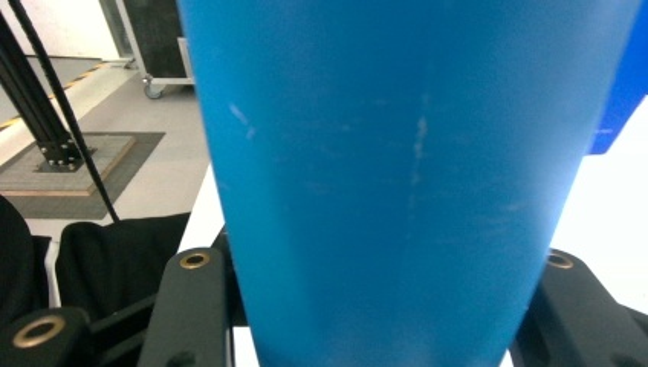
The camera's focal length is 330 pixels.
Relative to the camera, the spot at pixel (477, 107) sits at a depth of 3.8 cm.
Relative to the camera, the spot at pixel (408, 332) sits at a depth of 5.7 cm.
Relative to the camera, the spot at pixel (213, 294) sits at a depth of 6.8 cm.
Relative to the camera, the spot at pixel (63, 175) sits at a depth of 142.9 cm.
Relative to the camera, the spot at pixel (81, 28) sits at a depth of 261.6 cm.
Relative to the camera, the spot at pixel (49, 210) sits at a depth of 126.8 cm.
